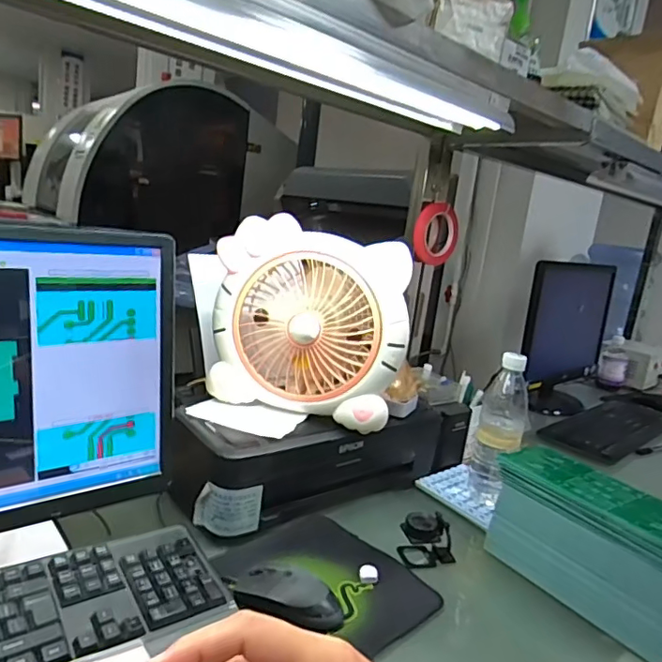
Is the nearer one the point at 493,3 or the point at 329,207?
the point at 493,3

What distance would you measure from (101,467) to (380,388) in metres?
0.34

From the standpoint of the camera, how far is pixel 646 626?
1.842 feet

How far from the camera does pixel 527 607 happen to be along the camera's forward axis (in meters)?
0.66

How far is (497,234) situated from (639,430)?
0.88m

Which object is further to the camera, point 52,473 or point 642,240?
point 642,240

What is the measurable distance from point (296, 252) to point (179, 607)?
1.400 ft

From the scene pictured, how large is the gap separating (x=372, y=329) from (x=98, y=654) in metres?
0.44

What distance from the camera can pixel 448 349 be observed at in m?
2.05

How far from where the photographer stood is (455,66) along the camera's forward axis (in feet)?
1.90

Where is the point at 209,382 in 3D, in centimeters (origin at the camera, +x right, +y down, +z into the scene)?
(-16.8, 7.1, 74.9)

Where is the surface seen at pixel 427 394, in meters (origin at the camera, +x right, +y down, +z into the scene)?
(0.163, 0.108, 0.921)

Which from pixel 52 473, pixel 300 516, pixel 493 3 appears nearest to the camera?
pixel 52 473

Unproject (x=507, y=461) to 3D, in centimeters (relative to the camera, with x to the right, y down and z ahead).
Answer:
(22.9, 17.0, 70.3)

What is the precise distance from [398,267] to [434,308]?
1392 mm

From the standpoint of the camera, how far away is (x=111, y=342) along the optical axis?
1.890ft

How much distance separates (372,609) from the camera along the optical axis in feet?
1.87

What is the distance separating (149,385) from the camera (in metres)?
0.61

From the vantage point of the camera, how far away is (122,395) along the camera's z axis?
0.59 m

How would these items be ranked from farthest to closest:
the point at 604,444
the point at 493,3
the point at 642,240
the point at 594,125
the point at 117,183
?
the point at 117,183
the point at 642,240
the point at 604,444
the point at 594,125
the point at 493,3

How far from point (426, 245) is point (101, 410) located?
2.180 feet

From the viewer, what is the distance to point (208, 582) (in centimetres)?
54.3

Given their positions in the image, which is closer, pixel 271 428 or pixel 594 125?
pixel 271 428
